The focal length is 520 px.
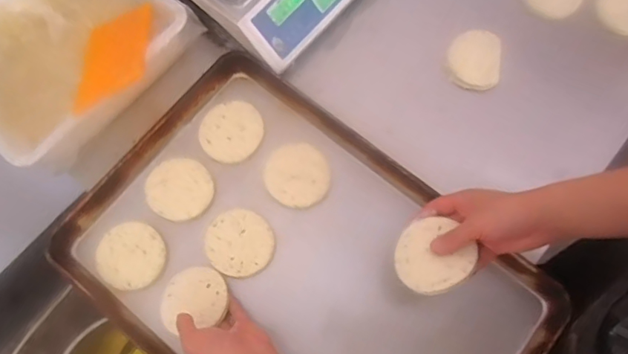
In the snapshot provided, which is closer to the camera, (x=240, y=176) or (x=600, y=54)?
(x=240, y=176)

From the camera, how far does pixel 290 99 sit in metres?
0.77

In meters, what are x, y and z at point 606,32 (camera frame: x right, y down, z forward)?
(0.483, -0.239, 0.861)

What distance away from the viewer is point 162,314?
703 millimetres

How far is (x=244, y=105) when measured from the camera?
0.78m

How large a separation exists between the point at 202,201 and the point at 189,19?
267mm

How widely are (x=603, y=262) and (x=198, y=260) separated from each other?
555 mm

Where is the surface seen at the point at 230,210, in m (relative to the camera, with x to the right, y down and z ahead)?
(-0.120, 0.048, 0.746)

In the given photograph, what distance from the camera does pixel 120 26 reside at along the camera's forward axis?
0.73 m

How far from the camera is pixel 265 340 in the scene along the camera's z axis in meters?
0.59

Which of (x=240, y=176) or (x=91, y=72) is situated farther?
(x=240, y=176)

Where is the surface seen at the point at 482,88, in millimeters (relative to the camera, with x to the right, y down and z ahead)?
(259, -135, 799)

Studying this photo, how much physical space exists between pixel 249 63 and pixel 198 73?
154mm

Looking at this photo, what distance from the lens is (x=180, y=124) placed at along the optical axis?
2.534 ft

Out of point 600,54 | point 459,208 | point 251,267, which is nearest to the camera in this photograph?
point 459,208

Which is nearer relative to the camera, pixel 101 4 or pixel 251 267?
pixel 251 267

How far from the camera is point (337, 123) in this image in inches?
29.81

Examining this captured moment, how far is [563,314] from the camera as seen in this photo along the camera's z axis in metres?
0.67

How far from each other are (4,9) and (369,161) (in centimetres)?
57.5

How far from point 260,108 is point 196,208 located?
0.580ft

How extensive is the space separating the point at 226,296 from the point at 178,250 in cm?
10.7

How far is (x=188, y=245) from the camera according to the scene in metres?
0.74

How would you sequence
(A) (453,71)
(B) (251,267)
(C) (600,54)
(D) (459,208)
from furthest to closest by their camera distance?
(C) (600,54)
(A) (453,71)
(B) (251,267)
(D) (459,208)
